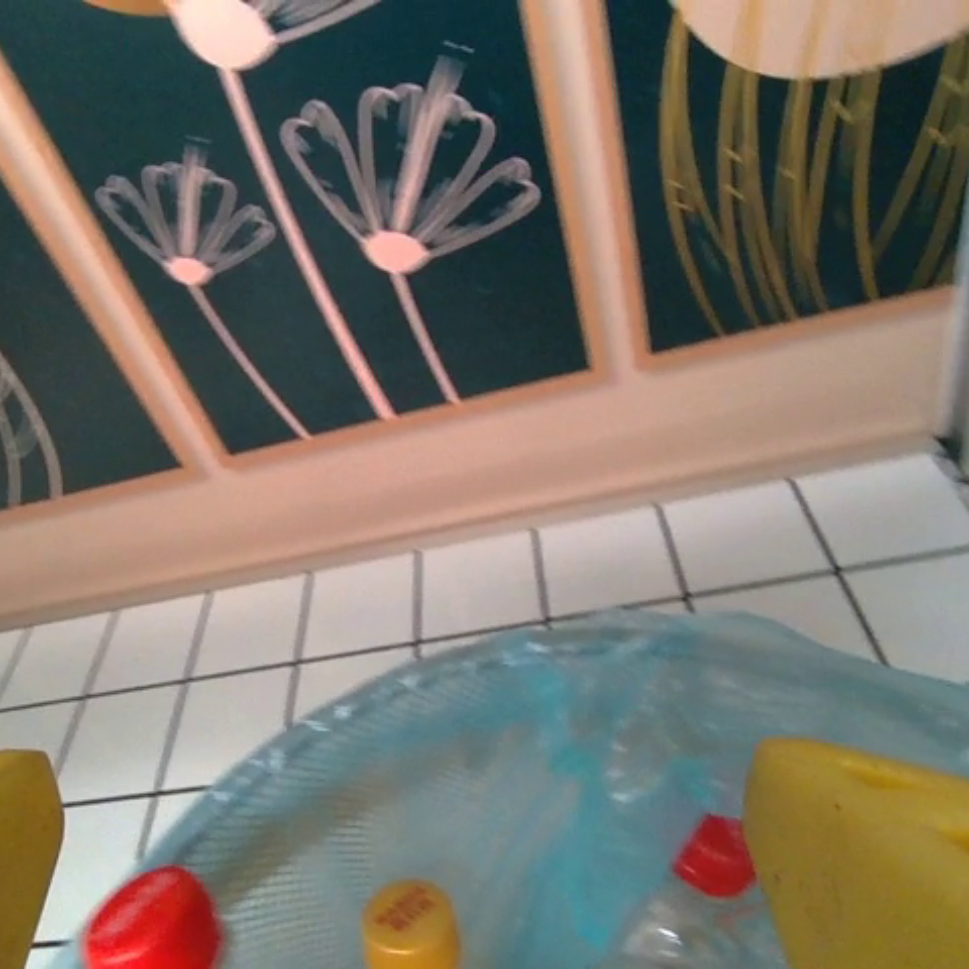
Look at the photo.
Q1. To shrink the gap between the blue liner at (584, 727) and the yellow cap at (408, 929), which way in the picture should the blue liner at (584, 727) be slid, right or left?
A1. Left

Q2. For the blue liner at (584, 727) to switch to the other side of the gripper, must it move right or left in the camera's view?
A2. Left

